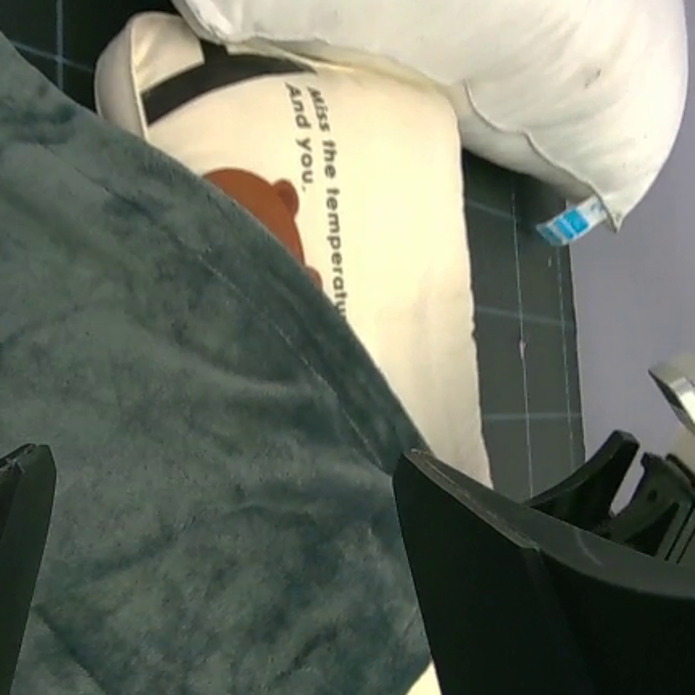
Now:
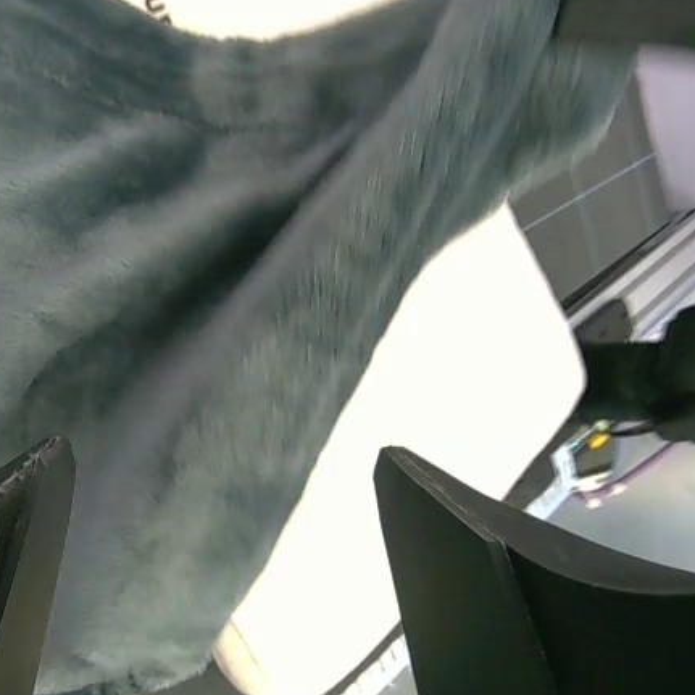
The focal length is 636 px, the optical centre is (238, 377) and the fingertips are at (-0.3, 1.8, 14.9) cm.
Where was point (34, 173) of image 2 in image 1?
[252, 387]
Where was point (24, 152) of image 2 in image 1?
[250, 372]
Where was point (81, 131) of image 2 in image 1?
[285, 373]
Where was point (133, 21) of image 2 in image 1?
[335, 323]
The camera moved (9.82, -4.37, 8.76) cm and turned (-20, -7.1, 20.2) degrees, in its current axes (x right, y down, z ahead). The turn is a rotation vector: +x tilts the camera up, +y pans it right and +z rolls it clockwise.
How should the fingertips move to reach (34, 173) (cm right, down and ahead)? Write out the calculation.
Same point in image 1: (252, 387)
Lens distortion: small
Corrected for the turn = (252, 387) rotated by (20, 7.1, -20.2) degrees = (296, 140)
Shift in x = 296 - 34 = 262 px
Pixels from centre = 296 - 238 = 58 px
Depth = (focal length × move right - pixels from centre × move ahead) / shift = (636 × 9.82 - 58 × 8.76) / 262 = (6245.52 - 508.08) / 262 = 5737.44 / 262 = 21.9 cm
Right of the camera = (x - centre x) × depth / focal length = (34 - 238) × 21.9 / 636 = -7.0 cm
Down from the camera = (y - centre y) × depth / focal length = (173 - 377) × 21.9 / 636 = -7.0 cm
From the fingertips = (right, down, depth) - fingertips = (-7.0, -7.0, 21.9) - (-0.3, 1.8, 14.9) = (-6.7, -8.8, 7.0) cm
Would closing now pinch that exact spot? no
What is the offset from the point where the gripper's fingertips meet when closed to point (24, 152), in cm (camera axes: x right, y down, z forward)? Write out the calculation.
Same point in image 1: (250, 372)
Lens distortion: small
Corrected for the turn = (250, 372) rotated by (20, 7.1, -20.2) degrees = (288, 124)
Shift in x = 288 - 24 = 264 px
Pixels from centre = 288 - 238 = 50 px
Depth = (focal length × move right - pixels from centre × move ahead) / shift = (636 × 9.82 - 50 × 8.76) / 264 = (6245.52 - 438) / 264 = 5807.52 / 264 = 22.0 cm
Right of the camera ≈ -7.5 cm
Down from the camera ≈ -7.9 cm
From the fingertips = (right, down, depth) - fingertips = (-7.5, -7.9, 22.0) - (-0.3, 1.8, 14.9) = (-7.2, -9.7, 7.1) cm
Would closing now pinch that exact spot? no
